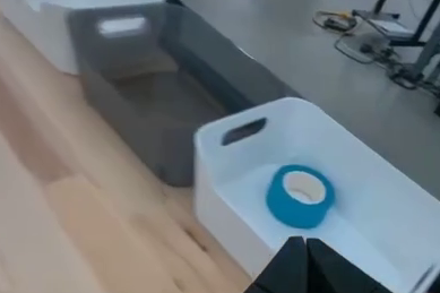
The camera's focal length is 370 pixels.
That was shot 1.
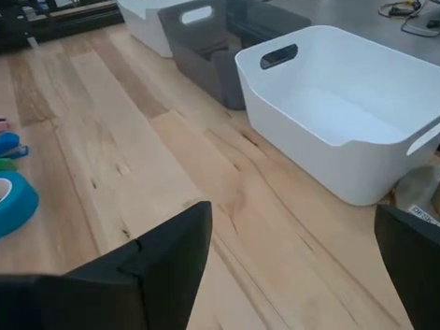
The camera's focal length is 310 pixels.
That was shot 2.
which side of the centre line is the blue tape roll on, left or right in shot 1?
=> Right
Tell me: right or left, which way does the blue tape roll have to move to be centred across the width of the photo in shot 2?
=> Right
